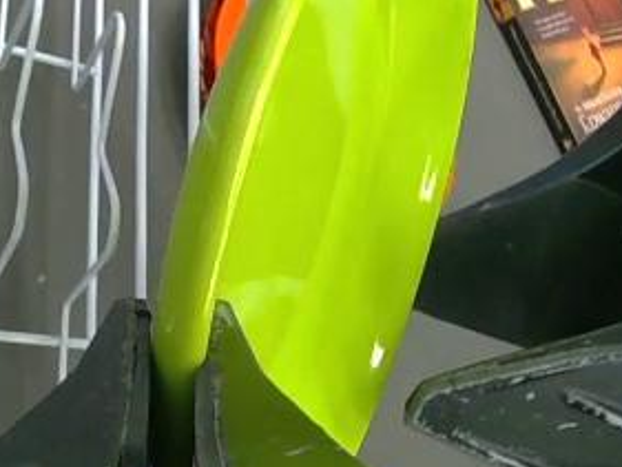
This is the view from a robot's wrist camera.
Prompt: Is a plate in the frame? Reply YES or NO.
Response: YES.

